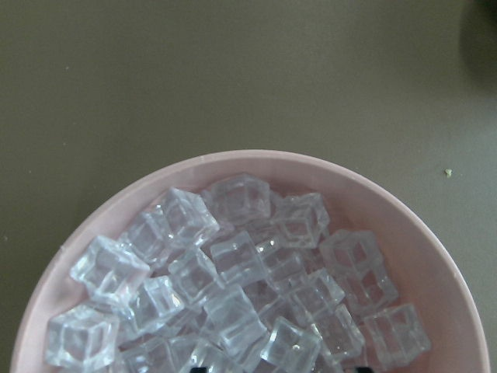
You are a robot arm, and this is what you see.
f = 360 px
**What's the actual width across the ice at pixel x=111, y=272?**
Around 1.1 inches across.

